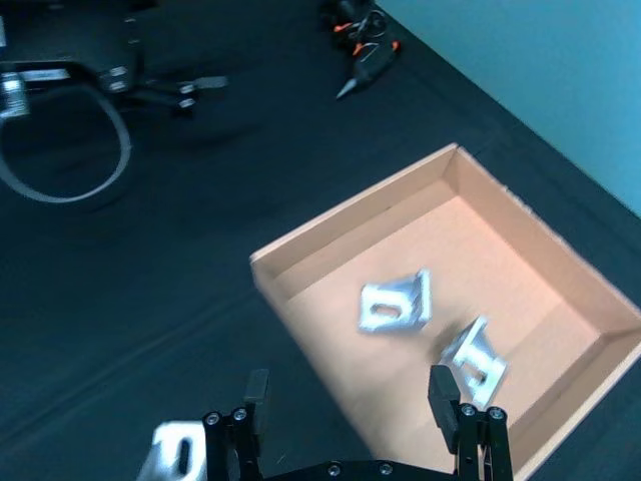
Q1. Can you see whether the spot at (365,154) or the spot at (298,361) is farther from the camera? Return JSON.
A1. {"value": "spot at (365,154)"}

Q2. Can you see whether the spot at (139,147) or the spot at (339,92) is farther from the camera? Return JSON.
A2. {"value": "spot at (339,92)"}

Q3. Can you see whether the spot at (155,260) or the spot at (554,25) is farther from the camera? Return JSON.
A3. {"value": "spot at (554,25)"}

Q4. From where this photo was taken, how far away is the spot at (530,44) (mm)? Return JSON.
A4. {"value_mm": 380}

